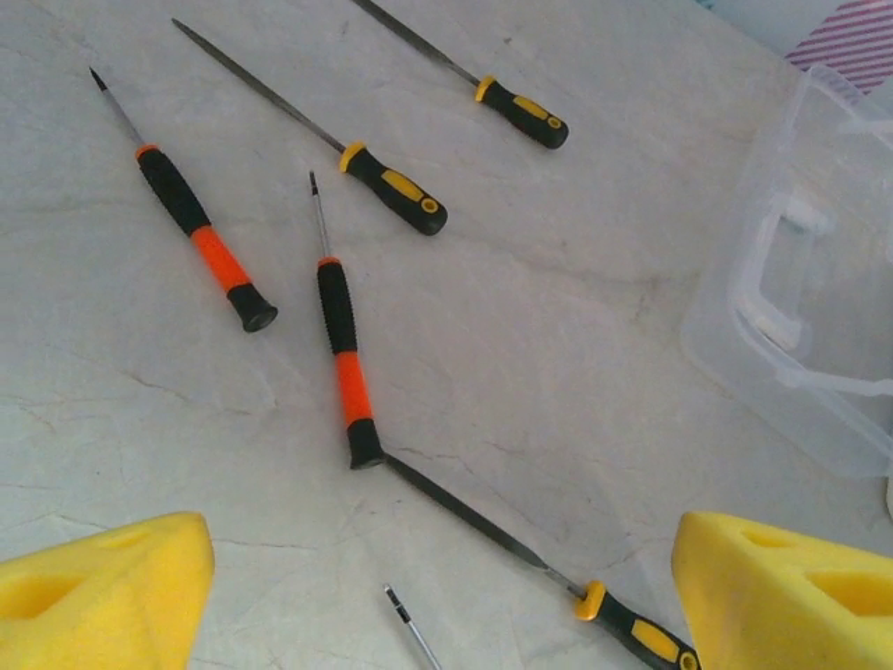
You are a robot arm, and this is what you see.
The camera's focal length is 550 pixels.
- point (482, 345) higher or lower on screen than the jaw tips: higher
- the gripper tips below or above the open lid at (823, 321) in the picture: below
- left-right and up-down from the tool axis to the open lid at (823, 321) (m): right 0.26, then down 0.08
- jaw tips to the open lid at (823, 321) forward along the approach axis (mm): 267
